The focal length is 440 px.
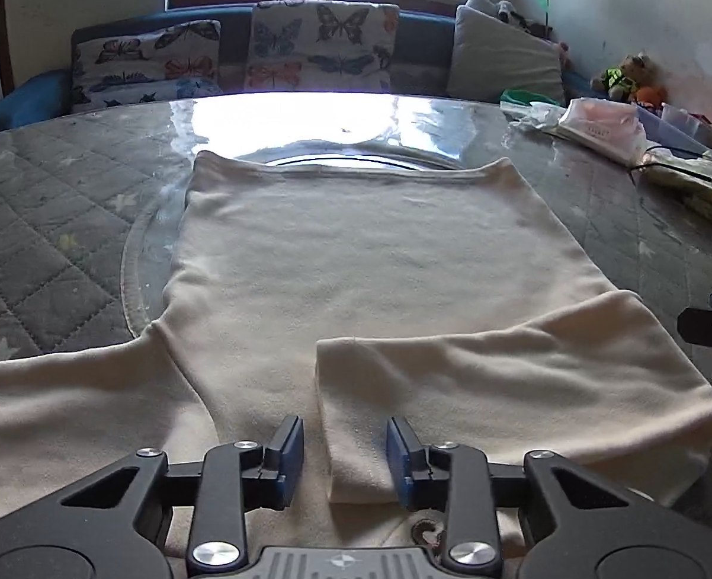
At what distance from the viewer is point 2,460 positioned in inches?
5.32

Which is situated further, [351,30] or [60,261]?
[351,30]

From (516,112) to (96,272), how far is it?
583mm

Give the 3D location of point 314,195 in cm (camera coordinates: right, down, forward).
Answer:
(-3.1, -7.2, 33.0)

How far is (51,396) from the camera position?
0.162 metres

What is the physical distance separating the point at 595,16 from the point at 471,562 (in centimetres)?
256.0

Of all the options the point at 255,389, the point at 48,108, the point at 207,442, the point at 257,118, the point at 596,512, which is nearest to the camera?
the point at 596,512

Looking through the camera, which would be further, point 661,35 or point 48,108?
point 661,35

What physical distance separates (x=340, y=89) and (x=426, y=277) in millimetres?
1609

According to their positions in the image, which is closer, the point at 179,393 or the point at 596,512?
the point at 596,512

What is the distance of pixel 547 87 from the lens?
69.77 inches

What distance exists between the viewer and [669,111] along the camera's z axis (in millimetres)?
1262

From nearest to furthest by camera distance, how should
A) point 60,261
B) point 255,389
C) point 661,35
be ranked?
point 255,389 < point 60,261 < point 661,35

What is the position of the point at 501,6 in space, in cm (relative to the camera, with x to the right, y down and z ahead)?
(73.0, -143.0, 178.5)

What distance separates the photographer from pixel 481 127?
521mm

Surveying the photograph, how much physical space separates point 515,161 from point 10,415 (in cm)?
48.2

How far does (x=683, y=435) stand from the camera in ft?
0.499

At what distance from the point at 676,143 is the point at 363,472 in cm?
169.2

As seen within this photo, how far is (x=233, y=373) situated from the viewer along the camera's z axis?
0.183m

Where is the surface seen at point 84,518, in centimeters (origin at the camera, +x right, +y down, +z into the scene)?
(-4.8, 3.9, 5.8)

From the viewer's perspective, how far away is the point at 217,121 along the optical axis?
1.489 ft

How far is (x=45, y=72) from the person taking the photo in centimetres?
141.2

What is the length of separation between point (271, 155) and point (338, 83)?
1.454 meters
